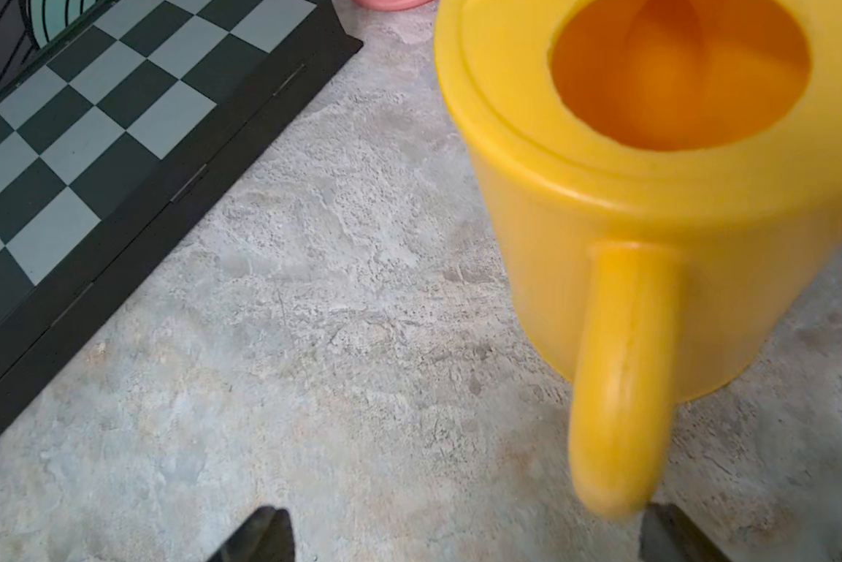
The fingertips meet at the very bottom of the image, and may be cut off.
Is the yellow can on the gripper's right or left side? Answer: Going by the photo, right.
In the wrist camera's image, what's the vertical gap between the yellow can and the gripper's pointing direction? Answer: I'd say 6.1 centimetres up.
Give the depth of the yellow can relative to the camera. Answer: Approximately 7.8 centimetres.
